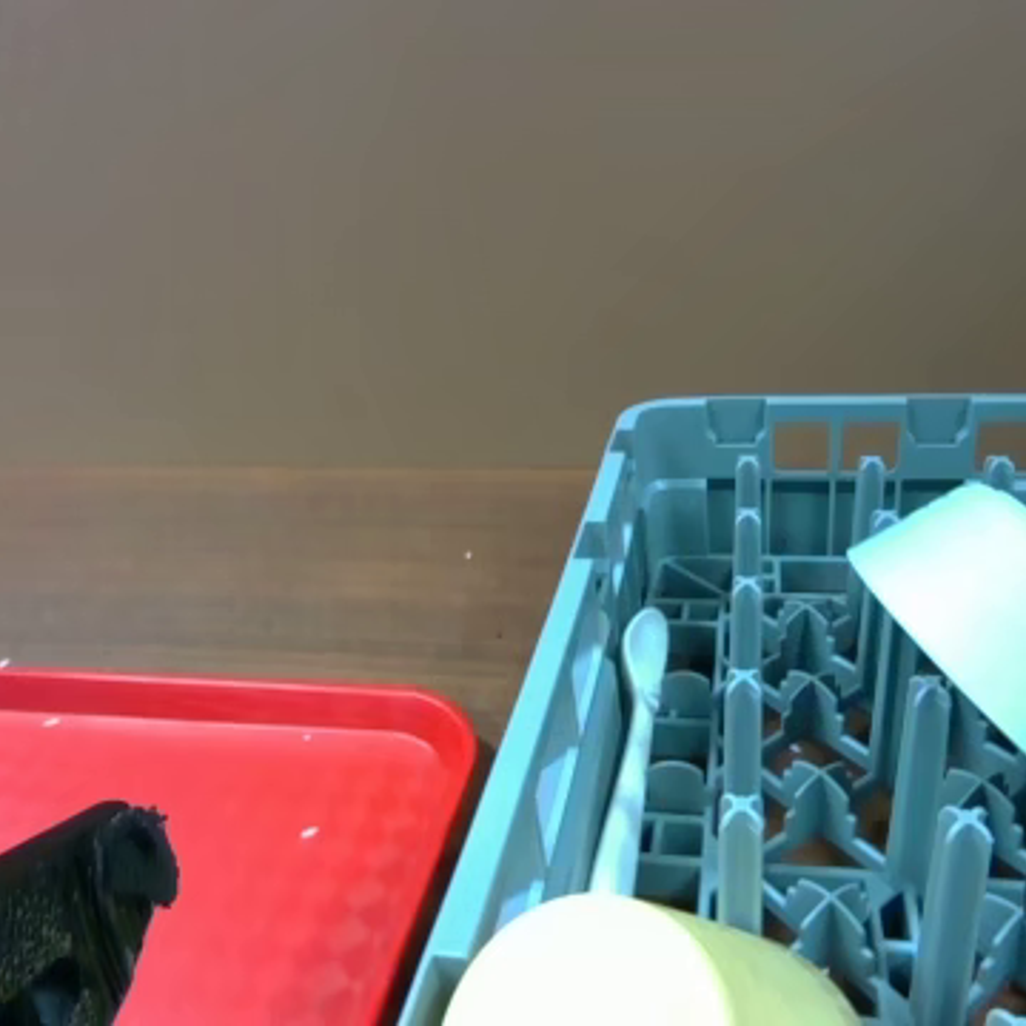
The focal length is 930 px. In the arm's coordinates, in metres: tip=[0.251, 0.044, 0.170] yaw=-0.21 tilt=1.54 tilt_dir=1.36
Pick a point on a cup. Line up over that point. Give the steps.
Cup: pixel (628, 978)
Going straight down, the gripper lands: below the picture
Error right in the picture ≈ 0.002 m
Error up in the picture ≈ 0.038 m
Picture right, in the arm's axes = (cos(yaw), sin(yaw)) = (cos(-0.21), sin(-0.21)) = (0.978, -0.208)
Picture up, in the arm's axes = (-sin(yaw), cos(yaw)) = (0.208, 0.978)
Move = error right × picture right + error up × picture up = 0.002 × (0.978, -0.208) + 0.038 × (0.208, 0.978) = (0.010, 0.037) m
Goal = tip + move = (0.251, 0.044) + (0.010, 0.037) = (0.261, 0.081) m
Distance to move = √(0.010² + 0.037²) = 0.038 m
Already lined up (within 0.02 m)? 0.038 ≥ 0.02, so no
